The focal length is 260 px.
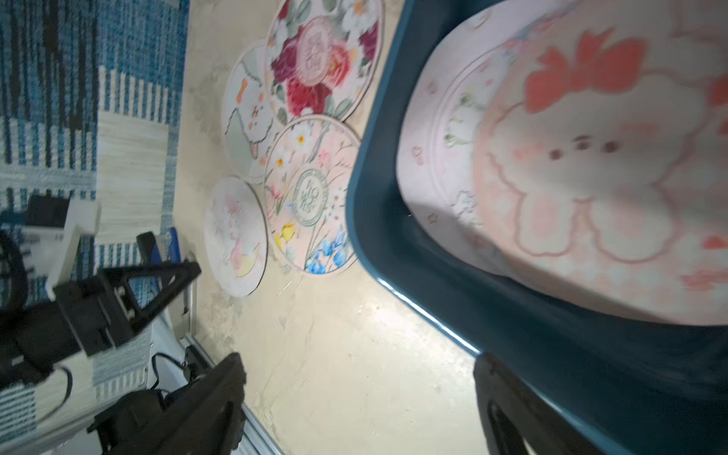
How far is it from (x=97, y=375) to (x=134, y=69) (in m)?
0.665

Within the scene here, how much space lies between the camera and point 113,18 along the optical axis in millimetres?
448

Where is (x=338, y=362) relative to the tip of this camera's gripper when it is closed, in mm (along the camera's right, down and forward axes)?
(-26, 101, 209)

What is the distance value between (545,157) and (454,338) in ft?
0.400

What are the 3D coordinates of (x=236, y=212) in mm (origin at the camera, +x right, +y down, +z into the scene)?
(-198, -20, 409)

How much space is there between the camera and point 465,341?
145 mm

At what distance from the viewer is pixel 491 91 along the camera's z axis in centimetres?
18.0

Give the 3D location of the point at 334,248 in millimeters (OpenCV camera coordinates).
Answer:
(-29, 25, 297)

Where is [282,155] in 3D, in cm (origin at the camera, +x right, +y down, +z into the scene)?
(-10.1, -8.6, 33.3)

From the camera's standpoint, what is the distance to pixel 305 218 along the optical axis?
12.68 inches

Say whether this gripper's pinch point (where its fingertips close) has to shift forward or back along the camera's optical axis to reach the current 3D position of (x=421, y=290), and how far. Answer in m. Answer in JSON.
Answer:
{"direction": "forward", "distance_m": 0.078}

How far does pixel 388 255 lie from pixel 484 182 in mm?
86

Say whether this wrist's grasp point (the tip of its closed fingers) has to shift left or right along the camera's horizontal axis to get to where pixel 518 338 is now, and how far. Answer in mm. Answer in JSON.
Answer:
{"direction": "right", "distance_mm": 97}

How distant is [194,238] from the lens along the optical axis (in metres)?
0.496

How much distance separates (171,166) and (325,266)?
19.80 inches

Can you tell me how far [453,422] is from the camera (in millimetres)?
231

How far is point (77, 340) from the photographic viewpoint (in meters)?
0.219

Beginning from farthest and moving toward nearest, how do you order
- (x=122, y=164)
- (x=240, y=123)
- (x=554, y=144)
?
(x=122, y=164) > (x=240, y=123) > (x=554, y=144)

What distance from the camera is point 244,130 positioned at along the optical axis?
1.254 feet

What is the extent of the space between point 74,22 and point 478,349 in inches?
27.92

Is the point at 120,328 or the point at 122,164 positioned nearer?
the point at 120,328

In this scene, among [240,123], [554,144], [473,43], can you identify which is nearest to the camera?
[554,144]

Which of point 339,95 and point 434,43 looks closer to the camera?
point 434,43

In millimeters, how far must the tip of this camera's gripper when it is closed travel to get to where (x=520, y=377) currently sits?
93

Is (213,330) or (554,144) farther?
(213,330)

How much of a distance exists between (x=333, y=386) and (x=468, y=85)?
1.061 ft

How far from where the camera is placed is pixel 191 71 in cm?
46.9
